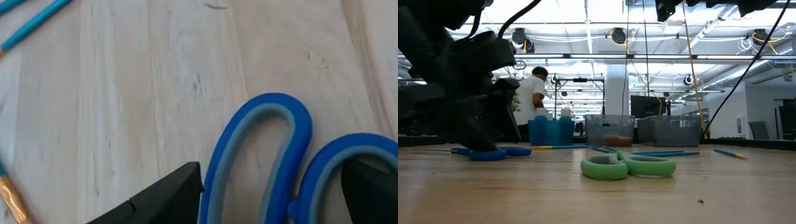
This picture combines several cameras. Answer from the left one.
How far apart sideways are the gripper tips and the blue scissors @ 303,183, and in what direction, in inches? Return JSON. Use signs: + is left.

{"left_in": -0.4}

